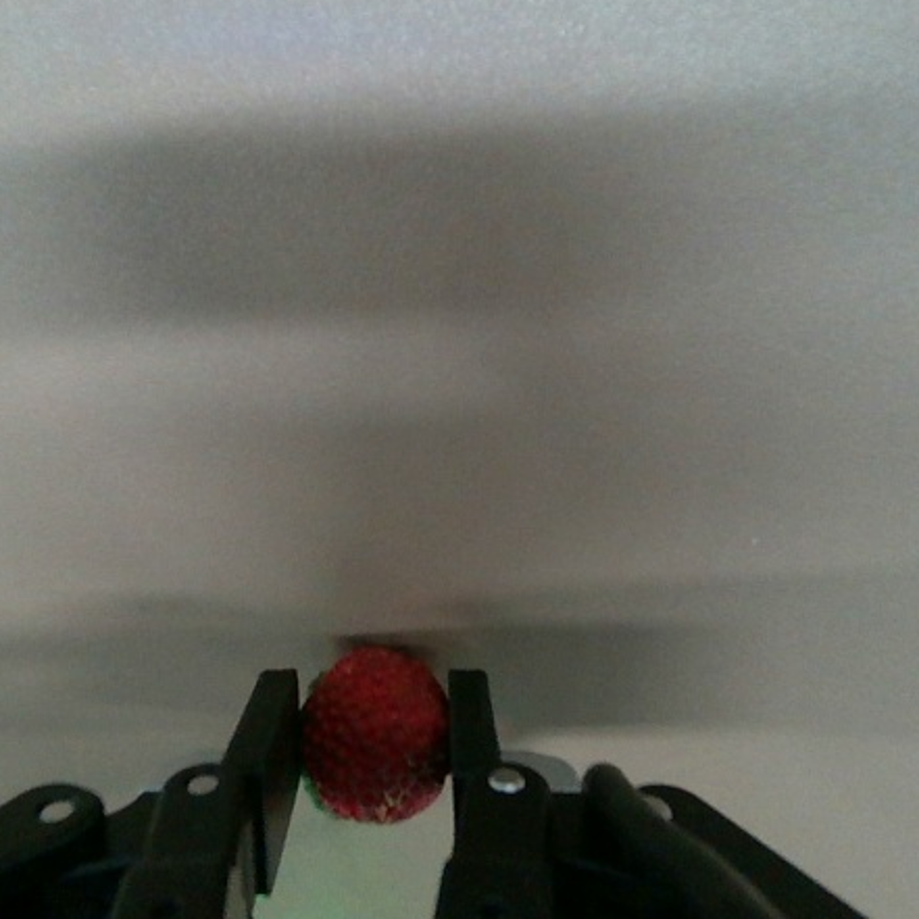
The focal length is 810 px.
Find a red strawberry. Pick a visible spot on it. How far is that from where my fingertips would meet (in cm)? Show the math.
Where the fingertips would meet: pixel (337, 715), depth: about 16.4 cm
Red strawberry: pixel (378, 711), depth: about 13.9 cm
Forward = object depth - fingertip depth = 13.9 - 16.4 = -2.5 cm
Right of the fingertips: about 0.9 cm
Down from the fingertips: about -1.0 cm
Total distance = sqrt(forward^2 + right^2 + down^2) = sqrt((-2.5)^2 + 0.9^2 + (-1.0)^2) = 2.8 cm
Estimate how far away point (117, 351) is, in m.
0.139
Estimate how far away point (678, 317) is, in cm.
12.7
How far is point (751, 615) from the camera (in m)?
0.148
